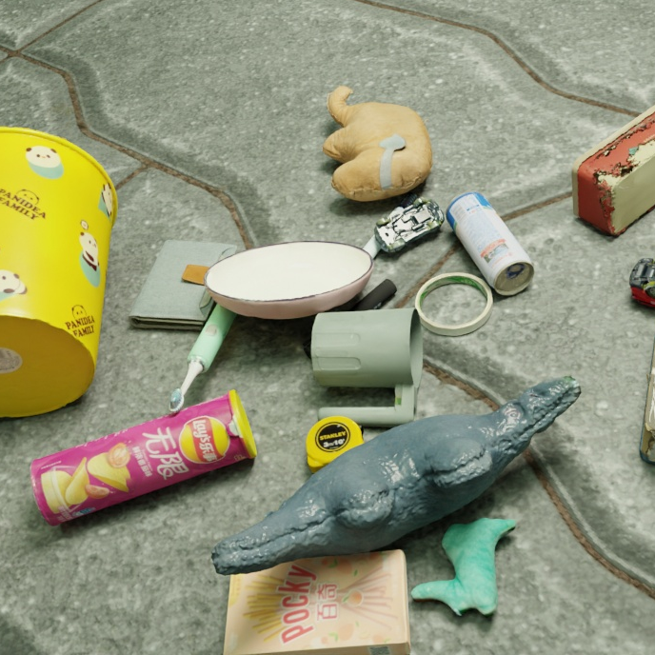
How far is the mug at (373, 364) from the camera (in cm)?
90.0
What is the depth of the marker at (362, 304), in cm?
98.2
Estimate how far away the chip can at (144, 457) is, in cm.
86.7
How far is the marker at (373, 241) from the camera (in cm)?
107.3
